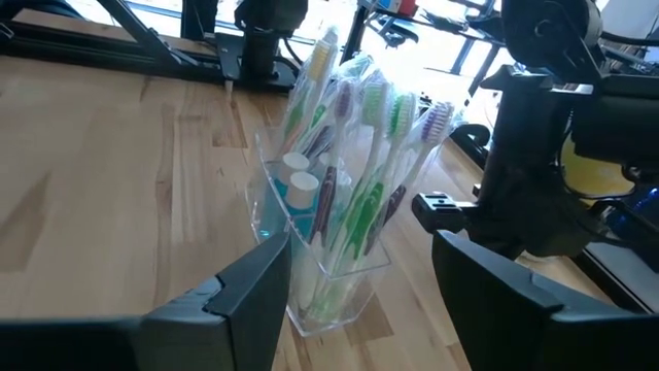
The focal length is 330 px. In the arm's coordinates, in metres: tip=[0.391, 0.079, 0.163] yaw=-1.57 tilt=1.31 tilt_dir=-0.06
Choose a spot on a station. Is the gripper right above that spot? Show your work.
Station: pixel (332, 223)
Where the gripper would land: below the image
Error right in the image ≈ 0.006 m
Error up in the image ≈ 0.105 m
Image right, in the arm's axes = (cos(yaw), sin(yaw)) = (cos(-1.57), sin(-1.57)) = (0.001, -1.000)
Image up, in the arm's axes = (-sin(yaw), cos(yaw)) = (1.000, 0.001)
Move = error right × image right + error up × image up = 0.006 × (0.001, -1.000) + 0.105 × (1.000, 0.001) = (0.105, -0.006) m
New position = tip + move = (0.391, 0.079) + (0.105, -0.006) = (0.496, 0.073) m
Length of the move = √(0.105² + (-0.006)²) = 0.105 m
Lined up (within 0.02 m)? 0.105 ≥ 0.02, so no
